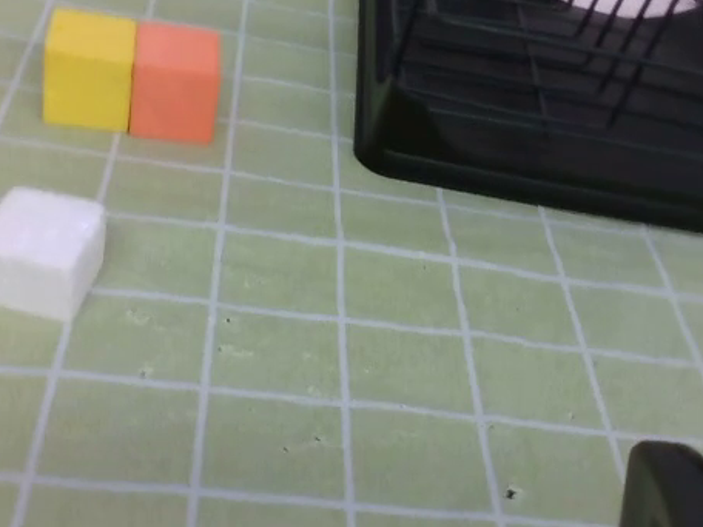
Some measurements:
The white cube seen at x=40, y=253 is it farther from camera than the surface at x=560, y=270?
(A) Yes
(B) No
B
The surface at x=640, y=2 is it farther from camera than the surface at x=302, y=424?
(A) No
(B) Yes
B
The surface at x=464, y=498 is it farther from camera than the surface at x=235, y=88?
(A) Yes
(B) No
B
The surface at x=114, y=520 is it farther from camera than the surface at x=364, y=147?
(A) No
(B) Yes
A
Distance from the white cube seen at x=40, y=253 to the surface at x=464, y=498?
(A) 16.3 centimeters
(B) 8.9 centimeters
A
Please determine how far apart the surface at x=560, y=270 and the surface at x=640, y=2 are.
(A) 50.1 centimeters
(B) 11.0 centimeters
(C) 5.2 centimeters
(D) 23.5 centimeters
D
